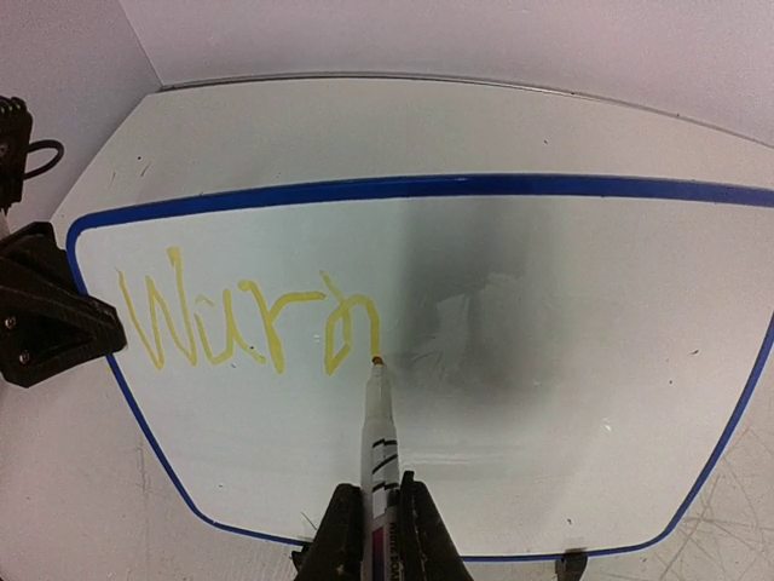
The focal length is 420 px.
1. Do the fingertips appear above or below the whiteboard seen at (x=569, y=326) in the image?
below
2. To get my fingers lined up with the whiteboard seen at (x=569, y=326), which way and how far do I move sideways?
right by 0.062 metres
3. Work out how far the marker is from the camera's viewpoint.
roughly 0.097 metres
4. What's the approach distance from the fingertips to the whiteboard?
roughly 0.050 metres
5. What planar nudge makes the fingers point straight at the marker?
left by 0.002 metres, up by 0.004 metres
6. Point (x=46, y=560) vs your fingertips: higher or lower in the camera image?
lower
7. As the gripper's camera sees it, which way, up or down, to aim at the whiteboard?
up
